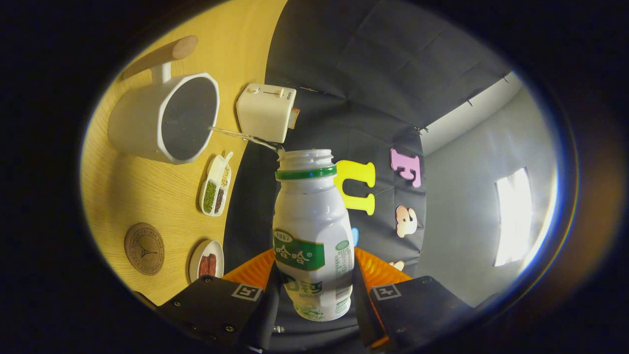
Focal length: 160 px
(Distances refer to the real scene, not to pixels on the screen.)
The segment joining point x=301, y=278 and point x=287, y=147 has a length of 89.7 cm.
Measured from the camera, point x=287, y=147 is 92.7 cm away.
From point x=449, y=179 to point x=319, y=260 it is 300.5 cm.
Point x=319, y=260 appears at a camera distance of 8.3 cm.
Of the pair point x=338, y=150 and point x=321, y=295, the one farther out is point x=338, y=150.
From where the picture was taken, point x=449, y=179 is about 205.2 cm away.
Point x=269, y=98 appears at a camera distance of 44.4 cm.
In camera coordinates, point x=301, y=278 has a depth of 8.6 cm.
